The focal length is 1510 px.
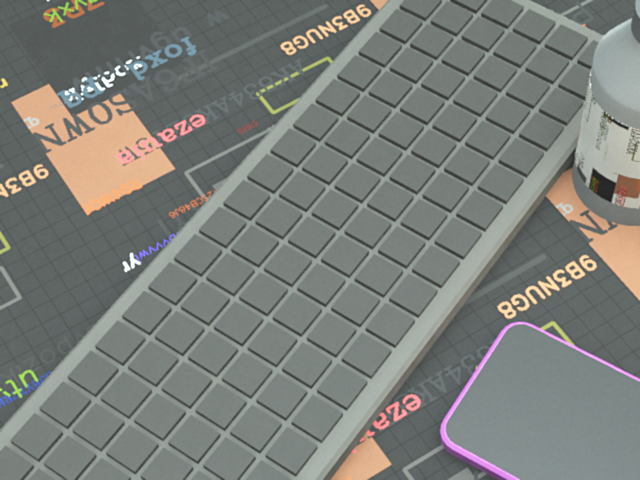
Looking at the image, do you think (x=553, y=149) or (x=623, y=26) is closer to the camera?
(x=623, y=26)

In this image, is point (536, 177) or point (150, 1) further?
point (150, 1)

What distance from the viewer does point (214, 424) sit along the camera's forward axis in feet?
2.154

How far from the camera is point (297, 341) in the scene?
2.227ft

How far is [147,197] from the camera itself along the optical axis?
0.743 m

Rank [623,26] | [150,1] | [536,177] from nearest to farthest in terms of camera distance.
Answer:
[623,26], [536,177], [150,1]

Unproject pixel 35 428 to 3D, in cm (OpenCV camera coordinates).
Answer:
(-12.3, 8.2, 65.5)

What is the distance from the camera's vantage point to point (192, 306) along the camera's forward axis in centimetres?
68.7

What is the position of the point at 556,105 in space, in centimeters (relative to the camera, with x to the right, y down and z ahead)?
(11.7, -6.6, 74.6)

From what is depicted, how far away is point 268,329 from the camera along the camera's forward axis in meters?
0.679

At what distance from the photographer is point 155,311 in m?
0.686

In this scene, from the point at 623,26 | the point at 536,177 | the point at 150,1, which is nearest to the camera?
the point at 623,26

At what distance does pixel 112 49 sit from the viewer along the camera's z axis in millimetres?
797

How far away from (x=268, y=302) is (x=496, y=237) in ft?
0.367

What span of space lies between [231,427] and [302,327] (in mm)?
57

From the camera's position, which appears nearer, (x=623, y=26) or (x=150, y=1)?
(x=623, y=26)

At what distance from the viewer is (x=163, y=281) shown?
0.695 m

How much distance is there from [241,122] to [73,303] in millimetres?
131

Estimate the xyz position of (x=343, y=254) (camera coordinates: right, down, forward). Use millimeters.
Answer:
(11, 7, 701)

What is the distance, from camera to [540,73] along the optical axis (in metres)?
0.758

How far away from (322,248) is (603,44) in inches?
6.22

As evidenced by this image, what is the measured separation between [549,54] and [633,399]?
194 millimetres

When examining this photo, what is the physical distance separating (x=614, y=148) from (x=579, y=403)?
0.383 feet
